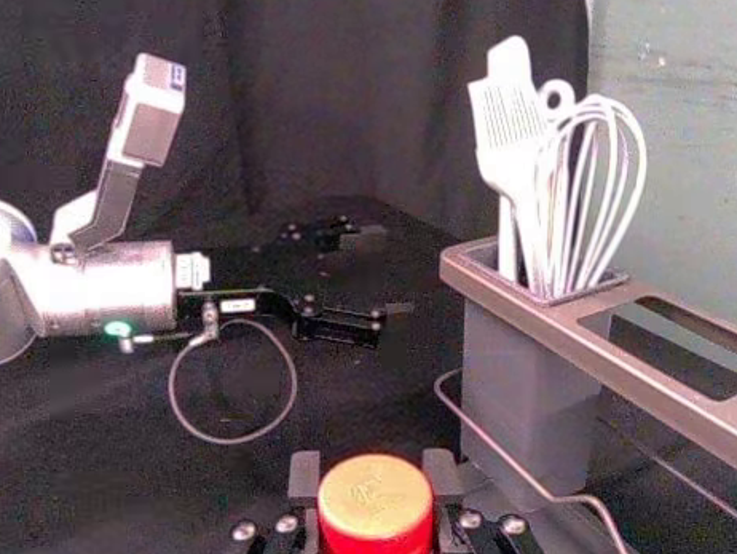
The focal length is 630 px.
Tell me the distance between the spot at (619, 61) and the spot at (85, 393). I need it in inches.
~30.1 in
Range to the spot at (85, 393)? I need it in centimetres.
~48.6 cm
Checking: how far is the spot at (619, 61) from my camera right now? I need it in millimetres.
~843 mm
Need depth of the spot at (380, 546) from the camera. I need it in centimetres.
~13.4 cm
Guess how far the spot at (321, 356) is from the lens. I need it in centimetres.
~53.1 cm
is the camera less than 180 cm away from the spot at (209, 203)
yes
